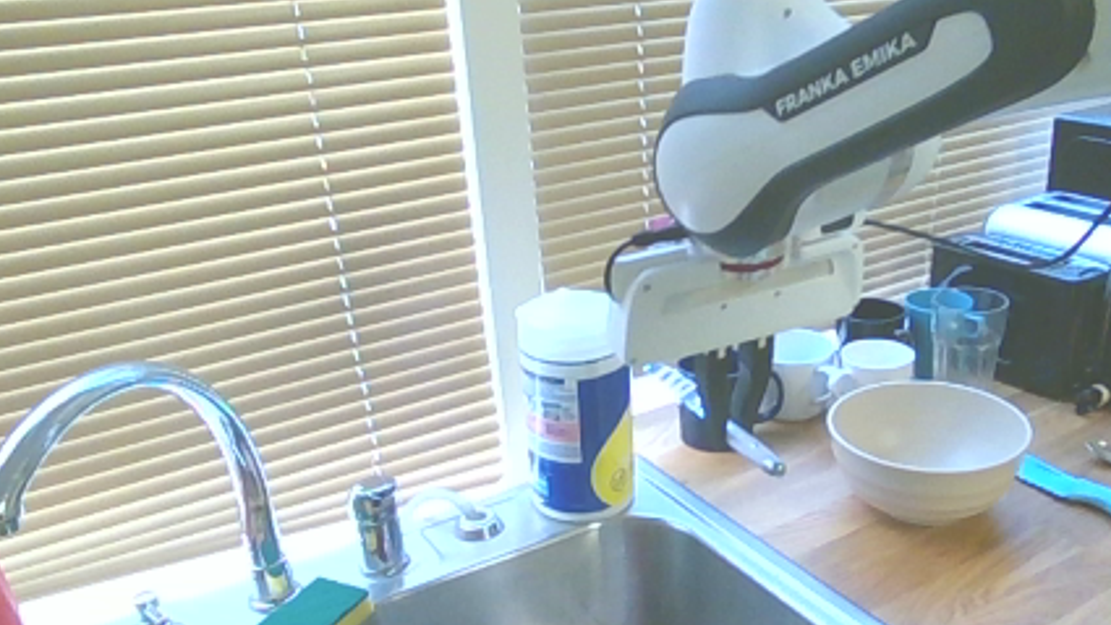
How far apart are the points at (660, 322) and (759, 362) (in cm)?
10.5
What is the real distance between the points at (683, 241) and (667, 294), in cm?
3.8
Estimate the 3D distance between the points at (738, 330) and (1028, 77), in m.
0.349
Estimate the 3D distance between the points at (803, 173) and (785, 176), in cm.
1.0
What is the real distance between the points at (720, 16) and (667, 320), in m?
0.205
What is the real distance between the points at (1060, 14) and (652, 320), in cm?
35.8
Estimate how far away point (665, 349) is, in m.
0.728
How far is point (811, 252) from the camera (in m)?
0.727
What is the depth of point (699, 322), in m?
0.729
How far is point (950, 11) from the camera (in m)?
0.430
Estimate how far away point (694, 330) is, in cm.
73.1
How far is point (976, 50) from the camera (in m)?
0.428
